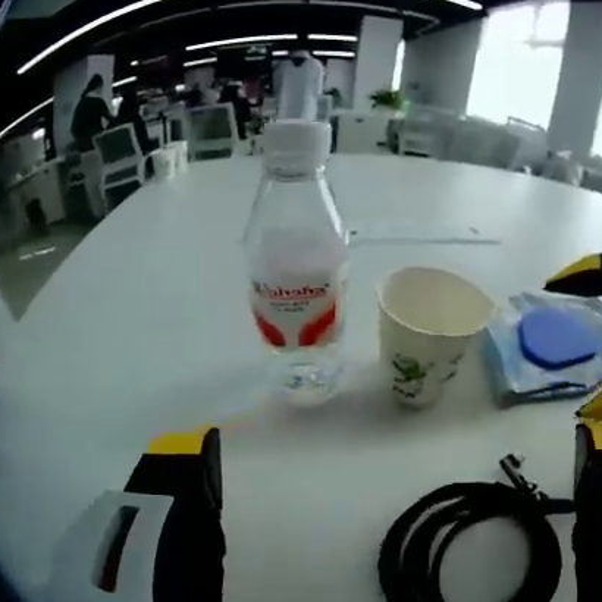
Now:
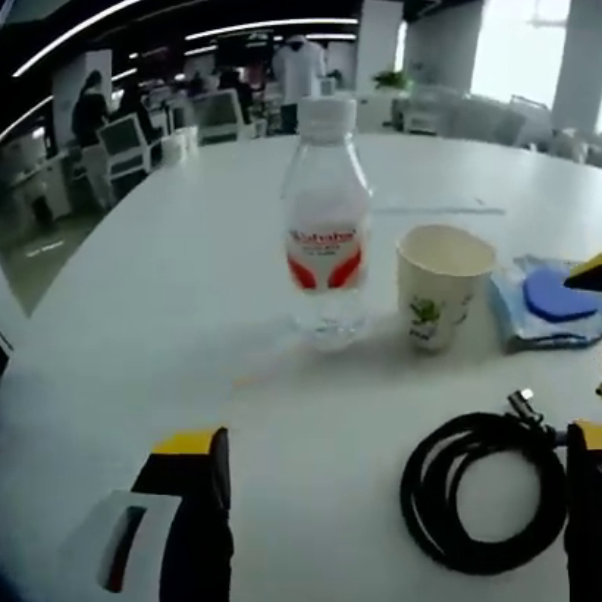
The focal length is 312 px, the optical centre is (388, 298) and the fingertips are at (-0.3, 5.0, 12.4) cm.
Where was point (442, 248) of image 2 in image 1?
[431, 295]
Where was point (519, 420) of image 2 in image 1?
[510, 488]
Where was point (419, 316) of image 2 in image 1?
[402, 374]
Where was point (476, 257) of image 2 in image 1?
[468, 309]
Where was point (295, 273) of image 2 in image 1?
[263, 329]
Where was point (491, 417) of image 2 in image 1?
[480, 486]
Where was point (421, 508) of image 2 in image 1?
[399, 581]
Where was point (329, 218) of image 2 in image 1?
[301, 263]
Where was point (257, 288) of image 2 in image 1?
[233, 328]
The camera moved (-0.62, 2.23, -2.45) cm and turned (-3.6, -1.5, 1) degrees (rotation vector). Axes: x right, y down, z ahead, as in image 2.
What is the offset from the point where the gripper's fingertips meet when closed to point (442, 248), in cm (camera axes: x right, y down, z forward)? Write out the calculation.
Match in image 1: (431, 295)
Lens distortion: small
With the camera's turn undone = (431, 295) rotated by (3.6, 1.5, -1) degrees = (439, 274)
Parallax in y = 274 - 248 = 26 px
Pixels from centre = 274 - 298 = -24 px
Depth = (focal length * move down - pixels from centre * move ahead) / parallax = (312 * 2.23 - (-24) * (-2.45)) / 26 = (695.76 - 58.8) / 26 = 636.96 / 26 = 24.5 cm
Right of the camera = (x - centre x) * depth / focal length = (442 - 388) * 24.5 / 312 = 4.2 cm
Down from the camera = (y - centre y) * depth / focal length = (248 - 298) * 24.5 / 312 = -3.9 cm
From the fingertips = (right, down, depth) - fingertips = (4.2, -3.9, 24.5) - (-0.3, 5.0, 12.4) = (4.5, -8.9, 12.1) cm
Is that point where the fingertips would close? no
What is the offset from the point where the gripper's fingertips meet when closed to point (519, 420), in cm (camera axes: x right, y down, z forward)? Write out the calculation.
Match in image 1: (510, 488)
Lens distortion: too large to triangulate
Depth by eye ≈ 18.8 cm
Right of the camera ≈ 8.9 cm
Down from the camera ≈ 8.3 cm
From the fingertips = (right, down, depth) - fingertips = (8.9, 8.3, 18.8) - (-0.3, 5.0, 12.4) = (9.2, 3.3, 6.4) cm
Is that point where the fingertips would close? no
